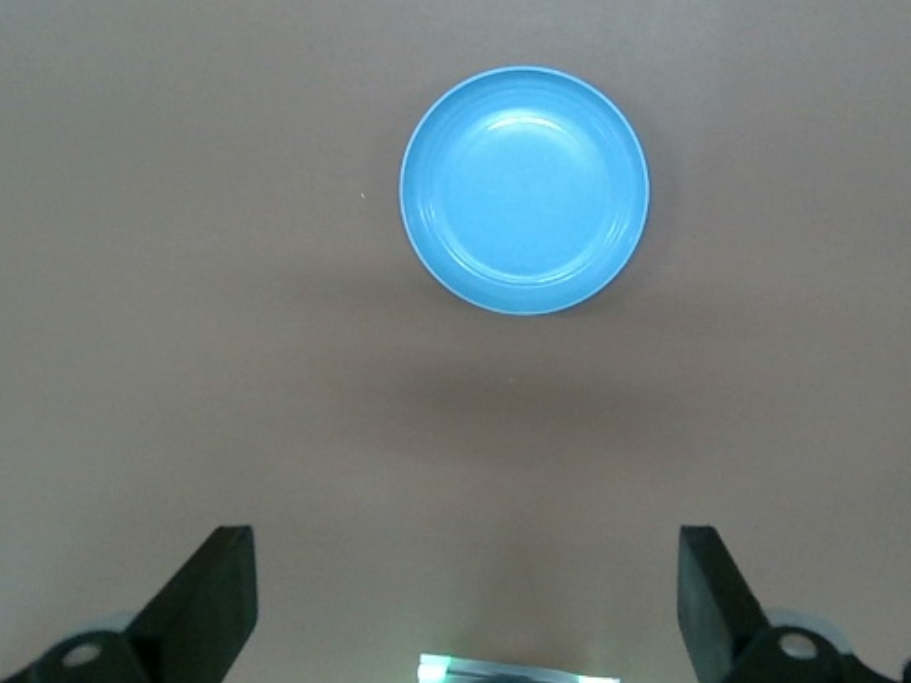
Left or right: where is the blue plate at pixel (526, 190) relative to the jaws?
right
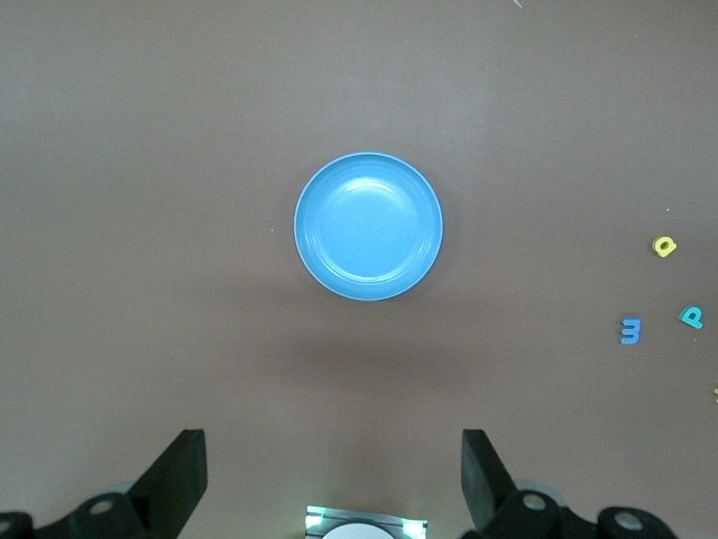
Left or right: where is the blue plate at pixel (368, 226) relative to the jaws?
right
